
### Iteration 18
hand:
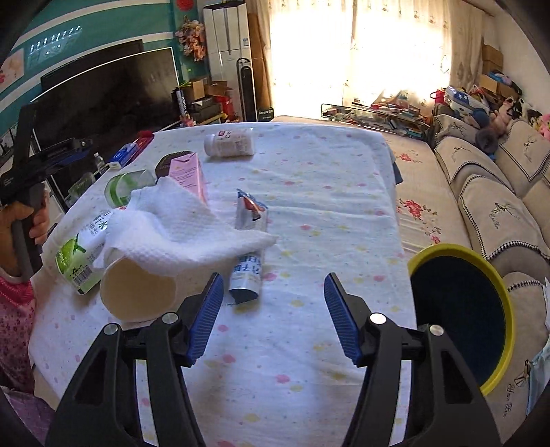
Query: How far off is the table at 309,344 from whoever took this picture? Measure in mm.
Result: 137mm
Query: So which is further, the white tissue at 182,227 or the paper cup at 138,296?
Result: the white tissue

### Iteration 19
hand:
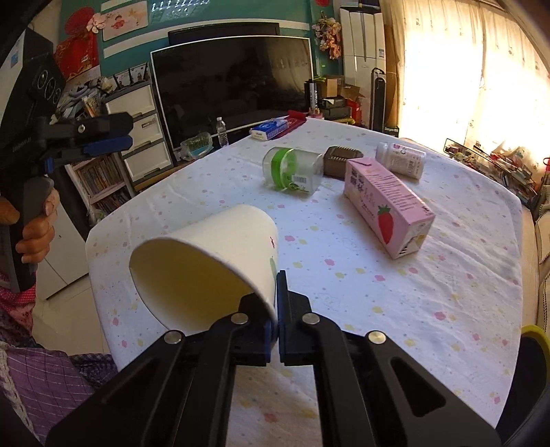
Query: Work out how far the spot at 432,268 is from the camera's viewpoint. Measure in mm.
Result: 167mm
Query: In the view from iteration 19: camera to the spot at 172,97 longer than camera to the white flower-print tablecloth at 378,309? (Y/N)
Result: Y
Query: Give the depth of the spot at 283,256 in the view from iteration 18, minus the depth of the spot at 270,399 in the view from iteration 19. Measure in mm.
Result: 87mm
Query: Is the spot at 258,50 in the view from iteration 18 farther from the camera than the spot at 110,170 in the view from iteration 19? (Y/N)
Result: Y
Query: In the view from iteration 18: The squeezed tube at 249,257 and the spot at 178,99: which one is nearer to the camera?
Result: the squeezed tube at 249,257
